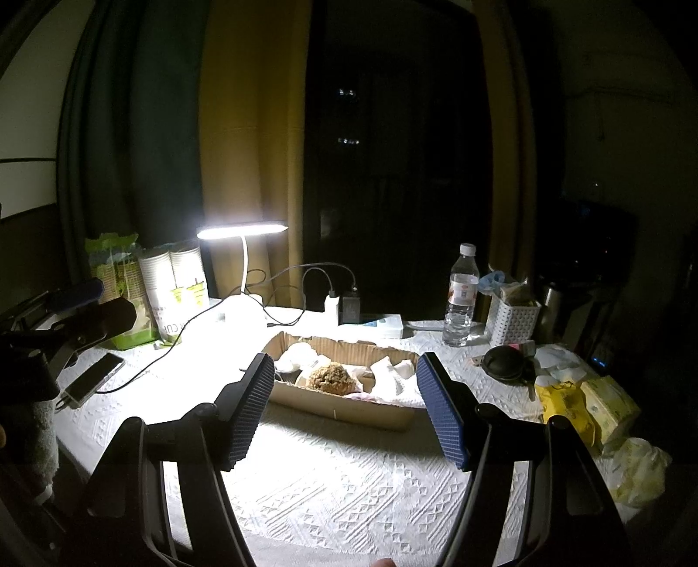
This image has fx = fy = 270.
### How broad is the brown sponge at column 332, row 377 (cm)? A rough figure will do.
7cm

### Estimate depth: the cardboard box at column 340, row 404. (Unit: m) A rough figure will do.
0.35m

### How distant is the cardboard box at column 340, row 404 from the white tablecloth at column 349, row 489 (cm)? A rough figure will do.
12cm

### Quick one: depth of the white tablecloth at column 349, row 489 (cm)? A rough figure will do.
27cm

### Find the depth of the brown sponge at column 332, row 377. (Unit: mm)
371mm

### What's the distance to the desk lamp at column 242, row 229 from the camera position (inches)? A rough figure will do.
17in

